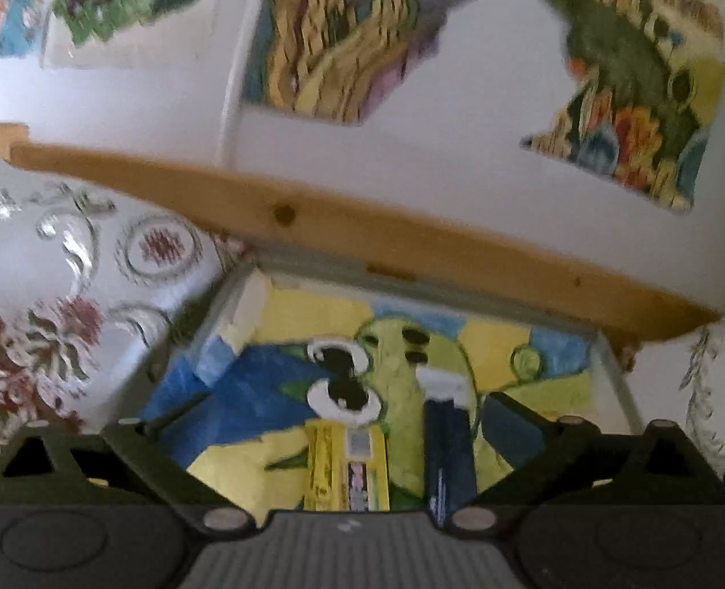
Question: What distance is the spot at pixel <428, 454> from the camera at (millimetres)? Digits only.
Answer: 268

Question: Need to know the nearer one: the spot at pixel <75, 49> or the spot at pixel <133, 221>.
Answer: spot at pixel <133, 221>

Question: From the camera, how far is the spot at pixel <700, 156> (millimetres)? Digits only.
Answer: 368

